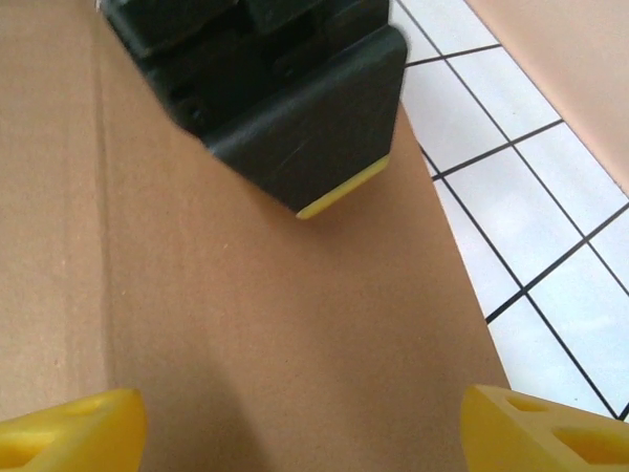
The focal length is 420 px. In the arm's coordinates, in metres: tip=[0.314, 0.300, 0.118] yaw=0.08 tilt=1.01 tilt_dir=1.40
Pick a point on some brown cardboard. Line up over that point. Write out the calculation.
Brown cardboard: at (301, 357)
Going straight down, the gripper lands at: (239, 434)
Gap right in the image: about 0.021 m
Gap up in the image: about 0.027 m
Image right, in the arm's axes = (cos(yaw), sin(yaw)) = (cos(0.08), sin(0.08)) = (0.997, 0.080)
Image up, in the arm's axes = (-sin(yaw), cos(yaw)) = (-0.080, 0.997)
Move = gap right * image right + gap up * image up = 0.021 * (0.997, 0.080) + 0.027 * (-0.080, 0.997) = (0.019, 0.029) m
Goal = tip + move = (0.314, 0.300) + (0.019, 0.029) = (0.333, 0.329) m
Distance to move = sqrt(0.019^2 + 0.029^2) = 0.035 m
Lined up already (within 0.02 m)? 0.035 >= 0.02, so no
